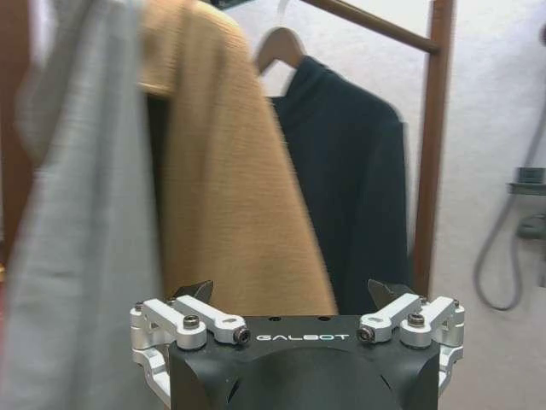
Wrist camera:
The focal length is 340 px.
<question>Camera-wise, the spot at pixel 492,75 or the garment at 358,197, which is closer?</question>
<answer>The garment at 358,197</answer>
<question>I need to know which is nearer the camera, the spot at pixel 460,383 or the spot at pixel 518,177.</question>
<answer>The spot at pixel 518,177</answer>
<question>Are the camera and the spot at pixel 472,242 separated by more than 3m? True or false?</question>
<answer>False</answer>
<question>What's the camera depth reading for the spot at pixel 460,137?</question>
<answer>1.43m</answer>
<question>The spot at pixel 460,383 is how far from the garment at 358,197?</question>
<answer>1.39m</answer>
<question>Range to the spot at pixel 495,40?</question>
<answer>1.34m</answer>
<question>Would you say the spot at pixel 489,354 sits under 0.6m away from the camera? True or false?</question>
<answer>False</answer>
